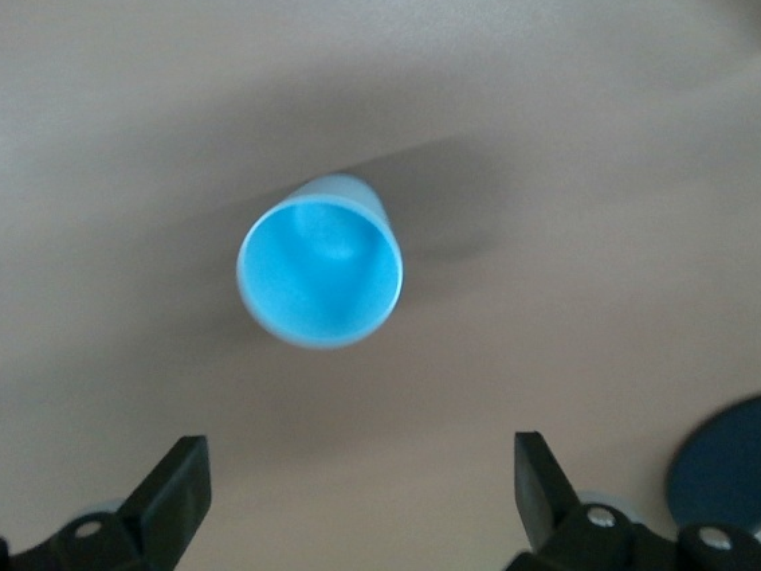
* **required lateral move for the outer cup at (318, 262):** Left.
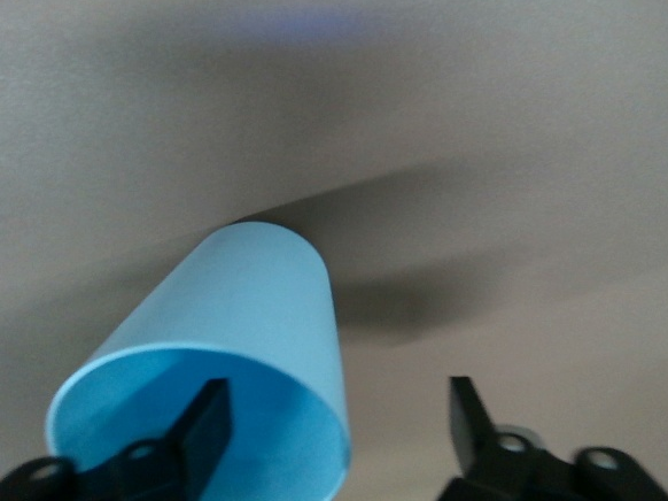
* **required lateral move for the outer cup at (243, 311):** Left.
